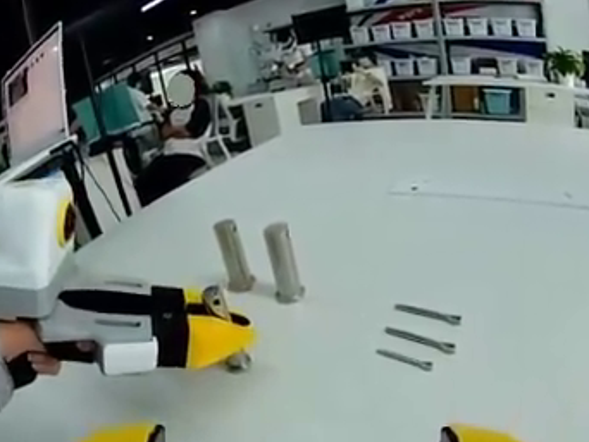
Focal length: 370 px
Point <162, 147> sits 2.50 m from the camera.
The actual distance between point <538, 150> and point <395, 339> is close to 0.61 m.
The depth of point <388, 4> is 4.67 m.
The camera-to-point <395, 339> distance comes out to 0.24 m.
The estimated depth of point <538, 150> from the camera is 0.61 m.
